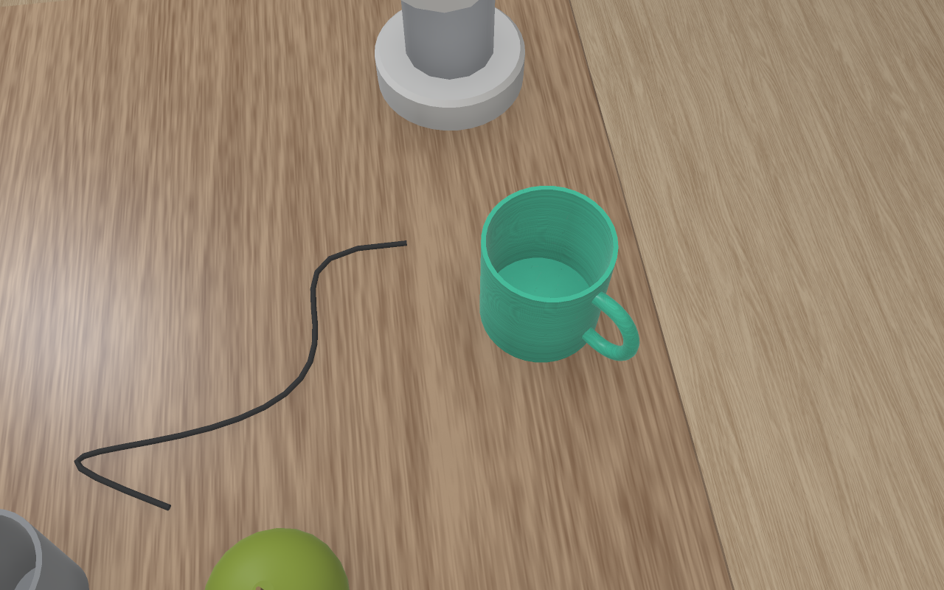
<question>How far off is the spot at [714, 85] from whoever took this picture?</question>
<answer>68.0in.</answer>
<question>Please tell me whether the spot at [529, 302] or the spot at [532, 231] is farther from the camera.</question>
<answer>The spot at [532, 231].</answer>
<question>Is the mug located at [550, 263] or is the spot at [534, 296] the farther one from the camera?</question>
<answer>The mug located at [550, 263].</answer>
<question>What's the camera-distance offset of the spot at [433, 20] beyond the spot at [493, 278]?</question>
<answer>3.6in.</answer>
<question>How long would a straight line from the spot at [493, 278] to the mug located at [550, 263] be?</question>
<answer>4.3in.</answer>
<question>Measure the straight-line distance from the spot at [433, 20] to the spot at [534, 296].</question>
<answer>9.1in.</answer>
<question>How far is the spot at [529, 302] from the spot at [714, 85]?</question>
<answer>55.1in.</answer>
